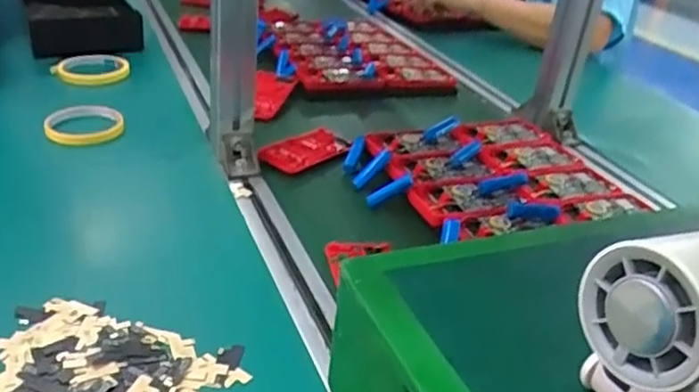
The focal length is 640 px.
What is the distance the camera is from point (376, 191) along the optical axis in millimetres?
639

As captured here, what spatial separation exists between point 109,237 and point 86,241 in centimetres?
3.9

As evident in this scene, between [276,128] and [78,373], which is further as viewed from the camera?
[276,128]

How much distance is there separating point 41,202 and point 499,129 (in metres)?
0.623

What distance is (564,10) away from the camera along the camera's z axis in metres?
0.773

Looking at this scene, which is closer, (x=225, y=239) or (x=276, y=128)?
(x=276, y=128)

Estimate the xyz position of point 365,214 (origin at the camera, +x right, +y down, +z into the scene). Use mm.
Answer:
(16, 18, 631)

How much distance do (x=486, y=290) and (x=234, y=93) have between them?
35.0 cm

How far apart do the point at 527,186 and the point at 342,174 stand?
197mm

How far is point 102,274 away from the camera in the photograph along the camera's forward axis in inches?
39.67

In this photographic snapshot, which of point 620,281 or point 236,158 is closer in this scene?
point 620,281

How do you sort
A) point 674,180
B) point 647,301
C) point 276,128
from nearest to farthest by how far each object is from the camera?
point 647,301 → point 276,128 → point 674,180

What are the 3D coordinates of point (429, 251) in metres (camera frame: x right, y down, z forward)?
(0.050, 0.035, 0.405)

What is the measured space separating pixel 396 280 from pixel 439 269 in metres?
0.031

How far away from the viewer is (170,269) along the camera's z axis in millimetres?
1020

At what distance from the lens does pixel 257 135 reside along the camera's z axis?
0.763 metres

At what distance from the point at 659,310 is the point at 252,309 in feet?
2.793

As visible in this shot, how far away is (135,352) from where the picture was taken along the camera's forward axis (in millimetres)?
443

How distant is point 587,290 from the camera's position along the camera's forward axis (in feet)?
0.944

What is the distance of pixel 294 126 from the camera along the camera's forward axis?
0.805 m

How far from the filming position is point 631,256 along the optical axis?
0.269 metres

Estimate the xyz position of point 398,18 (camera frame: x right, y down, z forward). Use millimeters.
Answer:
(96, -345, 1242)

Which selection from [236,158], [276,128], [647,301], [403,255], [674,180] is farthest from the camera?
[674,180]
